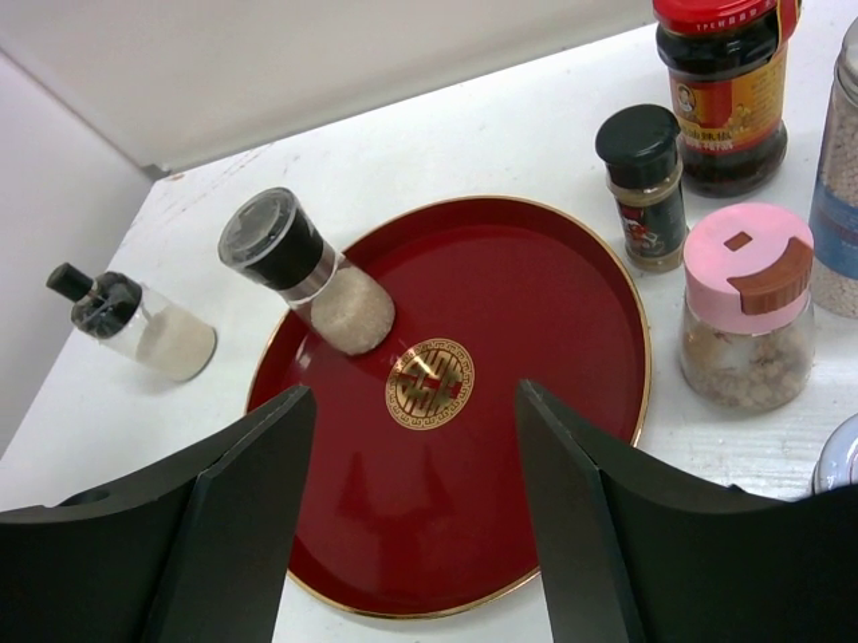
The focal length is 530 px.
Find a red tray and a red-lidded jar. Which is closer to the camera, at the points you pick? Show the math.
Red tray: pixel (507, 294), depth ≈ 38.4 cm
Red-lidded jar: pixel (721, 47), depth ≈ 26.0 cm
Depths: 26.0 < 38.4
Closer to the camera: red-lidded jar
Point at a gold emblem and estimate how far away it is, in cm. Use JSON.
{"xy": [431, 381], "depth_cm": 37.6}
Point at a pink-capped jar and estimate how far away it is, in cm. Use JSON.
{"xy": [746, 348], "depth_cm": 23.5}
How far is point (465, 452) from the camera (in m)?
0.336
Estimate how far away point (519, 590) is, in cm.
28.6
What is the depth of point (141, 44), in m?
0.629
